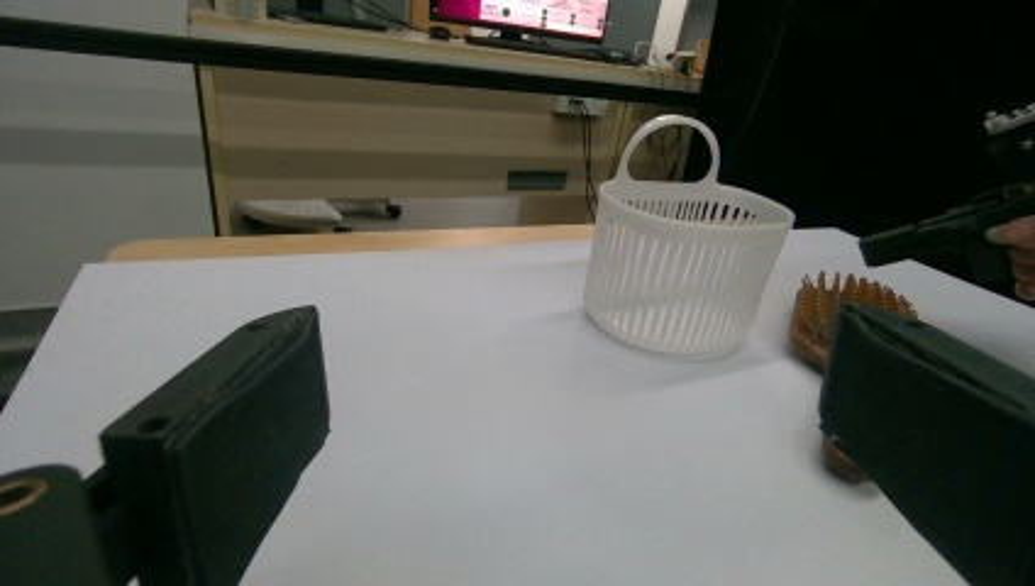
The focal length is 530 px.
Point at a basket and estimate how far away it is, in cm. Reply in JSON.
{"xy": [687, 240], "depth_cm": 30.6}
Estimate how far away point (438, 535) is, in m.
0.204
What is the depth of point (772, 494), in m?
0.247
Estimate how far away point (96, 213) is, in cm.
115.1
